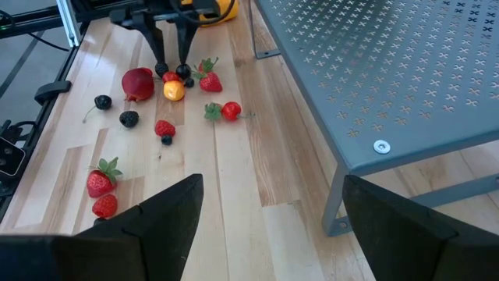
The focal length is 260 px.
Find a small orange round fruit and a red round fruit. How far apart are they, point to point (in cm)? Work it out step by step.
Small orange round fruit: pixel (174, 90), depth ≈ 38.1 cm
Red round fruit: pixel (231, 109), depth ≈ 34.7 cm
Difference in the image plane ≈ 9.4 cm
Depth difference = 38.1 − 34.7 = 3.4 cm
Distance = √(difference in the image plane² + depth difference²) = √(9.4² + 3.4²) = 10.0 cm
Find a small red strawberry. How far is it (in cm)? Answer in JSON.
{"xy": [104, 208], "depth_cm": 28.5}
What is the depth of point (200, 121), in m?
0.36
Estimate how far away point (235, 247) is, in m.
0.26
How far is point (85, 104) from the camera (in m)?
0.42
